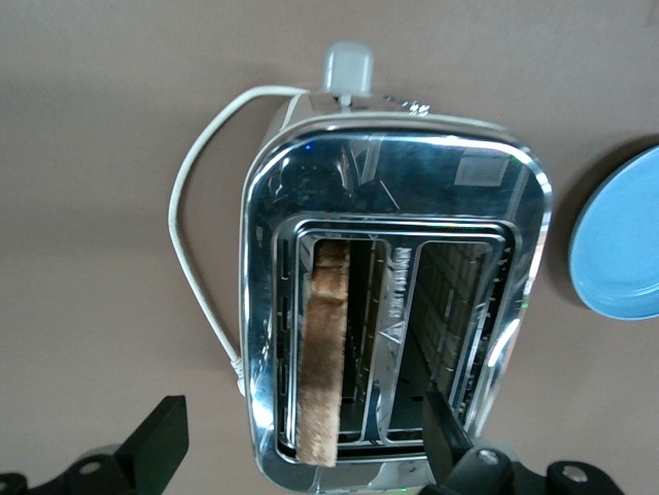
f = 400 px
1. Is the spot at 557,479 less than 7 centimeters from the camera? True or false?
False
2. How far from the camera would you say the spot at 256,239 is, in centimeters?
18.4 centimeters
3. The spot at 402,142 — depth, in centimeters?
17.0 centimeters
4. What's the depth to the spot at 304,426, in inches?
7.0 inches
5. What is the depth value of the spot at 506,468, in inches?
3.9 inches
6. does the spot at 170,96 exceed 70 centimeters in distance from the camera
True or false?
False
